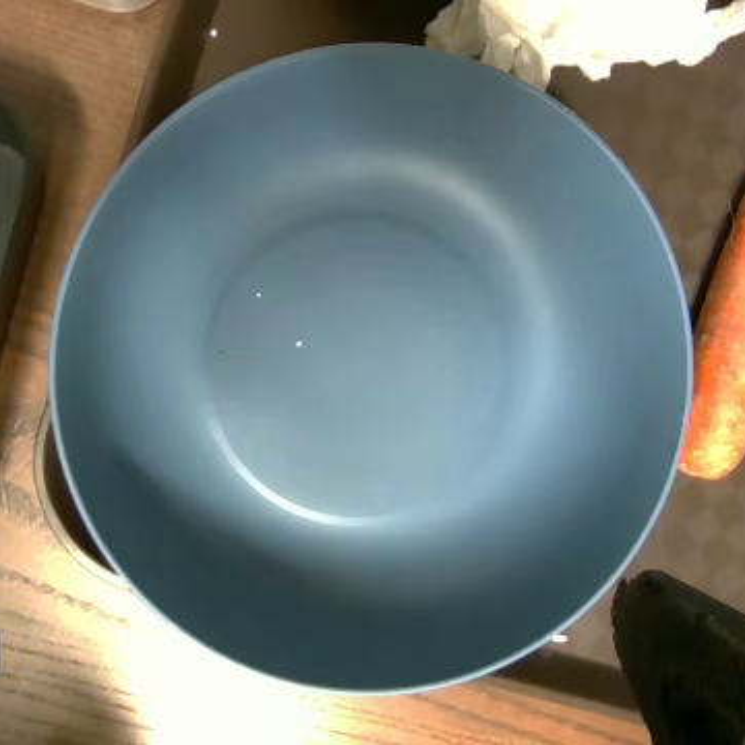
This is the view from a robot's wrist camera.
**Question:** the dark bowl, width
**Answer:** around 197 millimetres

**Question:** The tissue is how far from the camera?
**Answer:** around 234 millimetres

**Question:** How far is the dark bowl from where the picture was taken?
**Answer:** around 252 millimetres

